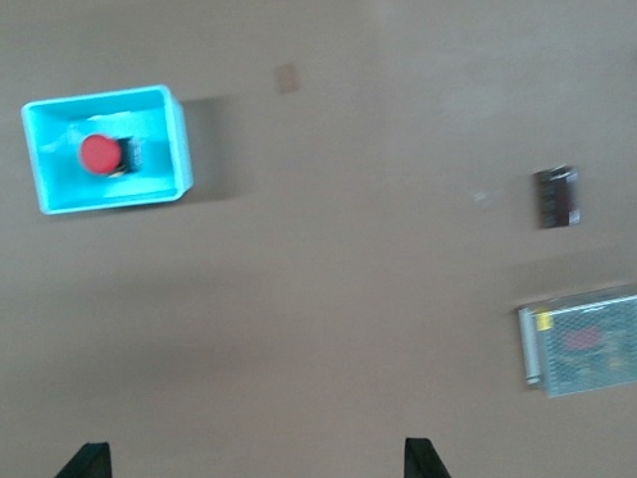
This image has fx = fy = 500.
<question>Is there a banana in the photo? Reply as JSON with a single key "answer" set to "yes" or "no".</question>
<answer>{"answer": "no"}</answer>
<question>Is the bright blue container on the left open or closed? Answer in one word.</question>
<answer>open</answer>
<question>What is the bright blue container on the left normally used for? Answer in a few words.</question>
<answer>holding small items</answer>
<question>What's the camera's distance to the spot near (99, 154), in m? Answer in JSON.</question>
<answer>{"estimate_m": 0.470}</answer>
